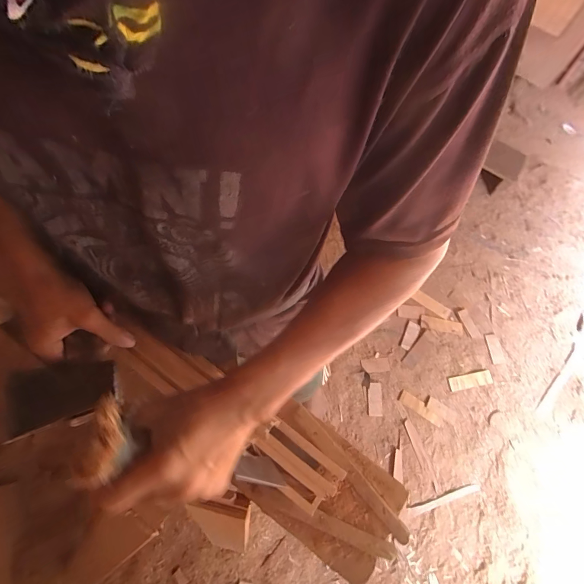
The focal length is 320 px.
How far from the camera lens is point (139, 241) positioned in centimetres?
25.3

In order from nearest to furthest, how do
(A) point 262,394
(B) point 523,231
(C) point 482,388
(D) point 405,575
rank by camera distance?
1. (A) point 262,394
2. (D) point 405,575
3. (C) point 482,388
4. (B) point 523,231

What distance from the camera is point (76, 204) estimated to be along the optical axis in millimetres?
222

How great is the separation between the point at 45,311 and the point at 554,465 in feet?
5.285

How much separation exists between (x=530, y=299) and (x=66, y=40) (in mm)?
1824

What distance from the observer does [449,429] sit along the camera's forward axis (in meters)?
1.232

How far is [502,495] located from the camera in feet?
3.709

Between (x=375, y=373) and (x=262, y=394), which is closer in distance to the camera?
(x=262, y=394)

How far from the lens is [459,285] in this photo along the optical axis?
1.512 meters

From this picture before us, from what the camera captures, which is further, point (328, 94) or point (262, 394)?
point (262, 394)

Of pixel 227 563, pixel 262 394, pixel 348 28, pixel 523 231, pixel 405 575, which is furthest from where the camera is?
pixel 523 231

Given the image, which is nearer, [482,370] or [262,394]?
[262,394]

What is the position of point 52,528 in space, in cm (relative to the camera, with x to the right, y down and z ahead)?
(-66.8, 66.3, 86.4)

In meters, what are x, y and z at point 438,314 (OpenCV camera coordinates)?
(0.647, 0.103, 1.437)

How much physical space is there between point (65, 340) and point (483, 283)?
162.3 cm

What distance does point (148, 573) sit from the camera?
0.847 metres

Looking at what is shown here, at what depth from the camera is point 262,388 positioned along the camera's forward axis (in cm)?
28.8

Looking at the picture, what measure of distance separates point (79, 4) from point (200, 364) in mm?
391

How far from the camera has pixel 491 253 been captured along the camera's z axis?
1593mm

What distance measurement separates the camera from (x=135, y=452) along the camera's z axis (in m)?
0.239

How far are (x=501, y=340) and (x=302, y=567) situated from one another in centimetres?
118.6

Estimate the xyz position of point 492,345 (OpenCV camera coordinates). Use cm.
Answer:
(86.1, 23.3, 138.1)

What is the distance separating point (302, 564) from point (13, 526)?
82.6cm
